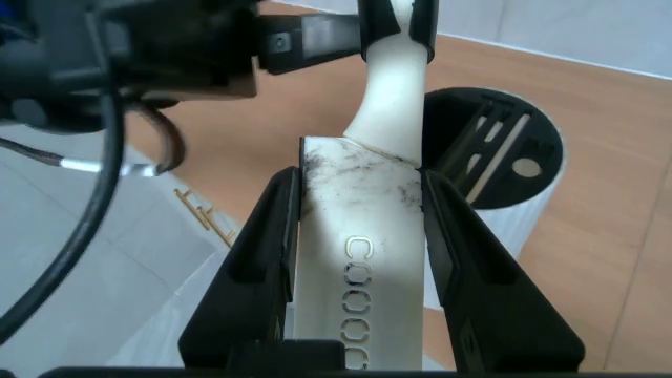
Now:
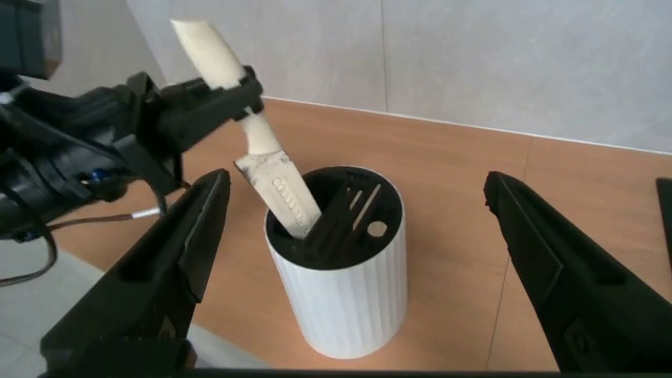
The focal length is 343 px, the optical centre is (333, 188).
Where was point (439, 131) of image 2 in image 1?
[561, 70]
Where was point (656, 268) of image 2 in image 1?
out of view
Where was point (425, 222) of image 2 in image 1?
hidden
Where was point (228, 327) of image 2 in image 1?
hidden
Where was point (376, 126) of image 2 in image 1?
[480, 59]
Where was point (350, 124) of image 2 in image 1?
[448, 54]
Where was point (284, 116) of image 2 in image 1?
hidden
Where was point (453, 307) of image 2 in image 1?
[569, 273]
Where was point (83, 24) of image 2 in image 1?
out of view
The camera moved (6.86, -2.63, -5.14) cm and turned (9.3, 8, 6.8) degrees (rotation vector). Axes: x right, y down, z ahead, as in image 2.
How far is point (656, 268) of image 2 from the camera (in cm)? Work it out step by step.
Match in image 1: out of view, so can't triangulate
Depth ≈ 44.8 cm
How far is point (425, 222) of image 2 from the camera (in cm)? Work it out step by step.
Match in image 1: hidden, so can't triangulate
Depth ≈ 56.6 cm
